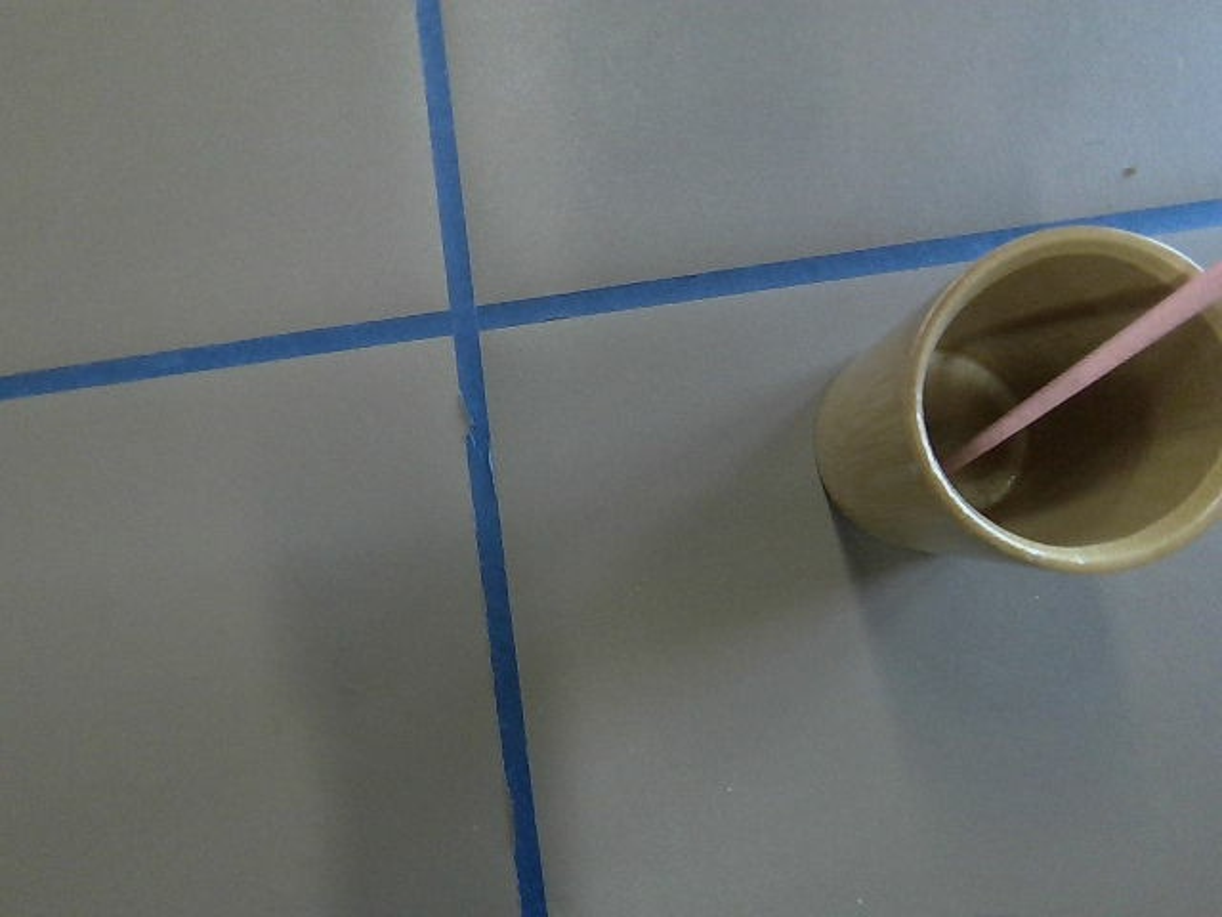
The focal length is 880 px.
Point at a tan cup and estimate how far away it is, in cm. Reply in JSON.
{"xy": [1110, 486], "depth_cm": 25.9}
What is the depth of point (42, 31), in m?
0.37
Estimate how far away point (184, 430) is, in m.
0.35
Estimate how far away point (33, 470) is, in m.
0.36
